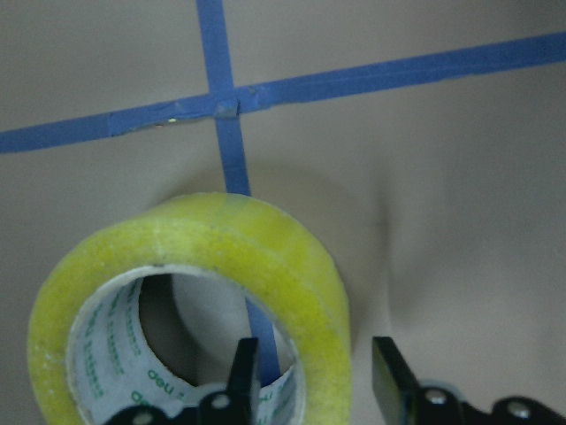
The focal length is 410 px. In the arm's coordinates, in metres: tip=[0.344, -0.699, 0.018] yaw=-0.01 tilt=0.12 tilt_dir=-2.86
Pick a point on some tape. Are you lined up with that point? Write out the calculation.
Tape: at (95, 367)
Spot straight below the gripper: (315, 361)
Offset right in the picture ≈ -0.079 m
Offset up in the picture ≈ 0.005 m
Picture right, in the arm's axes = (cos(yaw), sin(yaw)) = (cos(-0.01), sin(-0.01)) = (1.000, -0.010)
Picture up, in the arm's axes = (-sin(yaw), cos(yaw)) = (0.010, 1.000)
Move = offset right × picture right + offset up × picture up = -0.079 × (1.000, -0.010) + 0.005 × (0.010, 1.000) = (-0.079, 0.006) m
Target = tip + move = (0.344, -0.699) + (-0.079, 0.006) = (0.265, -0.693) m
Distance to move = √((-0.079)² + 0.006²) = 0.079 m
Lined up (within 0.02 m)? 0.079 ≥ 0.02, so no
